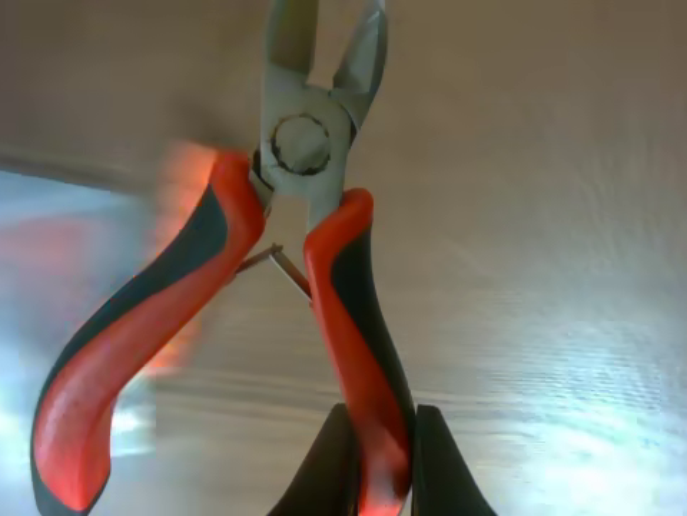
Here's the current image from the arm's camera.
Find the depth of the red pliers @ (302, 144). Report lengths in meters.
0.08 meters.
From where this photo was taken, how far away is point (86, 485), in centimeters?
10 centimeters.
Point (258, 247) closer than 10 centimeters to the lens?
No.
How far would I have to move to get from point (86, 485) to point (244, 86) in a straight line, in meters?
0.16 meters.
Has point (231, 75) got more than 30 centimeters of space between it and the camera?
No.
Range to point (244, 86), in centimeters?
21 centimeters.
